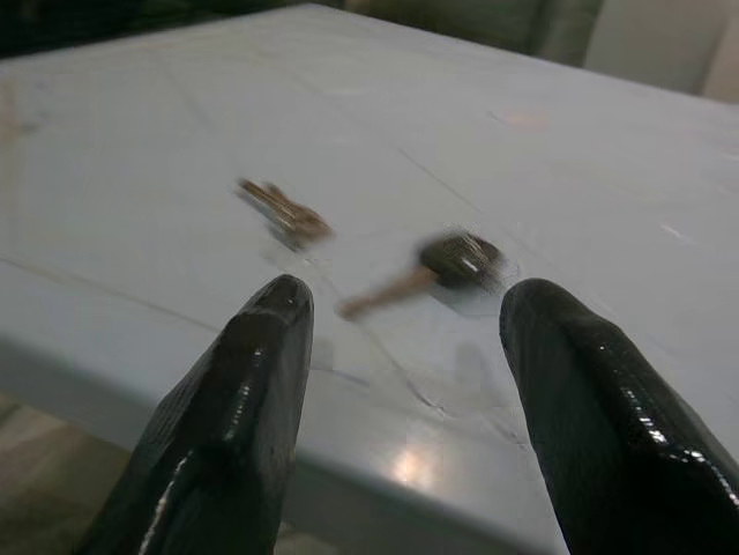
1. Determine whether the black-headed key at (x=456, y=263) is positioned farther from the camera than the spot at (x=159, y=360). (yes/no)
yes
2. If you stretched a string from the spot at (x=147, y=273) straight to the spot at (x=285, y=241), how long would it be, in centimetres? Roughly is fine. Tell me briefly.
The real-world distance between the spot at (x=147, y=273) and the spot at (x=285, y=241) is approximately 5 cm.
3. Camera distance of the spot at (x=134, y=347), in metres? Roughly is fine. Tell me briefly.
The spot at (x=134, y=347) lies at roughly 0.14 m from the camera.
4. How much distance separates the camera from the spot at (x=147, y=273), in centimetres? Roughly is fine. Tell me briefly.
The z-distance from the camera to the spot at (x=147, y=273) is 16 cm.
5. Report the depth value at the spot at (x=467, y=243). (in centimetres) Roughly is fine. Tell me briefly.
Seen from the camera, the spot at (x=467, y=243) lies at a depth of 20 cm.
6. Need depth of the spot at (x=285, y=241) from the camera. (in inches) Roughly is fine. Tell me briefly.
The spot at (x=285, y=241) lies at roughly 8 in from the camera.
